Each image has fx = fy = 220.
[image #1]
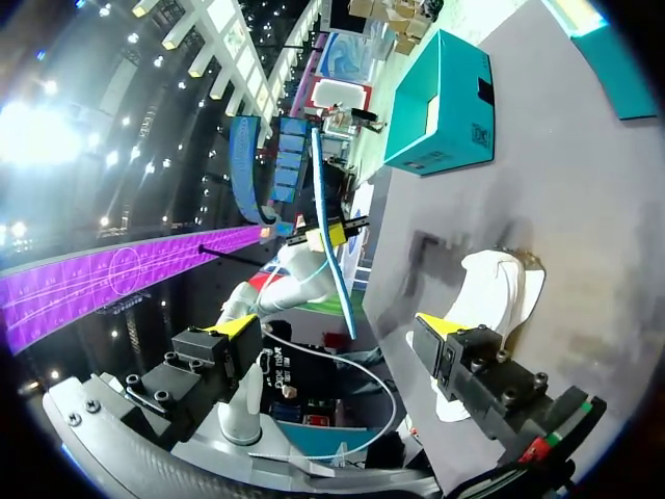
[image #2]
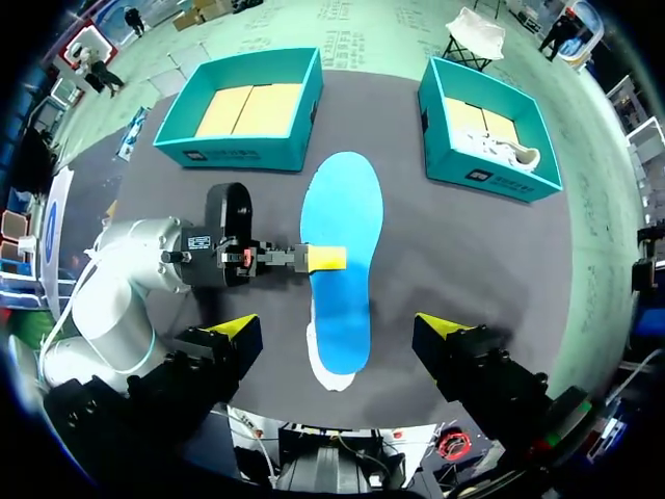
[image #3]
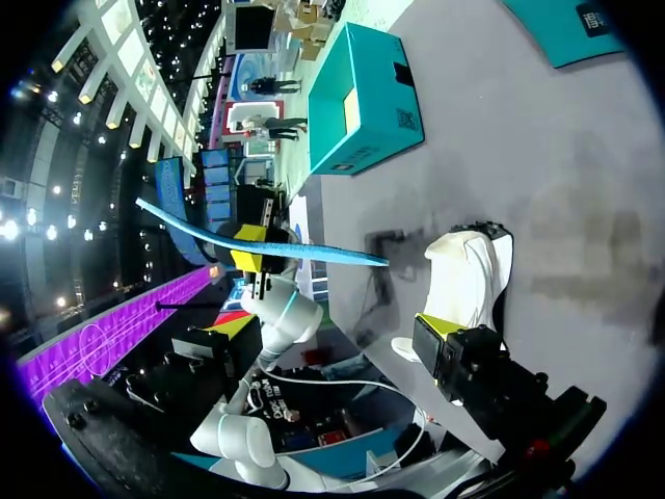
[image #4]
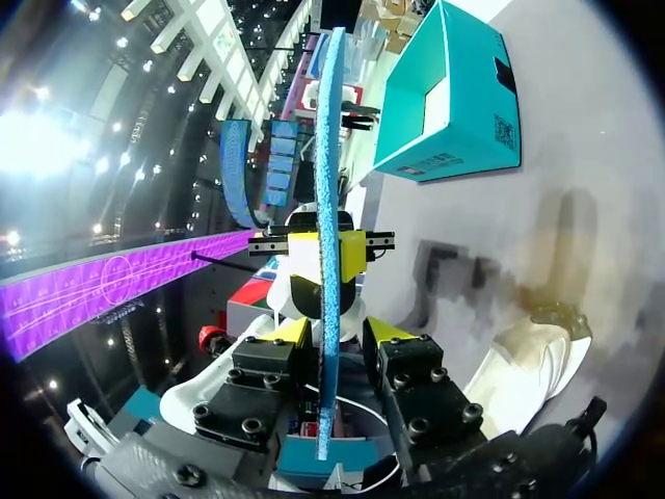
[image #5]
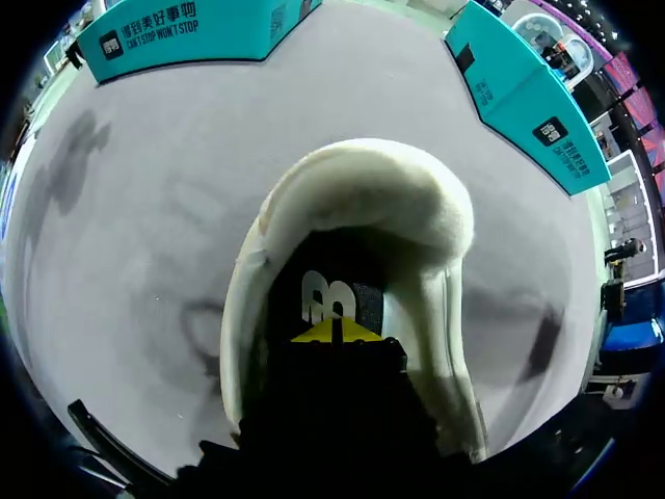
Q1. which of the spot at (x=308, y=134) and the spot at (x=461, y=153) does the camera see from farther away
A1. The spot at (x=461, y=153).

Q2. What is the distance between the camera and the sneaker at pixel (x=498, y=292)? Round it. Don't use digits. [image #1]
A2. Eight inches.

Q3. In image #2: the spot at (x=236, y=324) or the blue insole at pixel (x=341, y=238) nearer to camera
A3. The spot at (x=236, y=324).

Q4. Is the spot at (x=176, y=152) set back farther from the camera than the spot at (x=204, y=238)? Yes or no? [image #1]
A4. No.

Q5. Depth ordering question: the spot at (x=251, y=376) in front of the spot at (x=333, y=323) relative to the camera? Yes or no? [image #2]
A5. No.

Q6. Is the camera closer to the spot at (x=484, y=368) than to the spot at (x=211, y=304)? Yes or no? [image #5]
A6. No.

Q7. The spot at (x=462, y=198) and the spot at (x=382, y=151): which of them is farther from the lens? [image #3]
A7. The spot at (x=382, y=151).

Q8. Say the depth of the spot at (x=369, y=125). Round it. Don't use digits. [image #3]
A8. Thirteen inches.

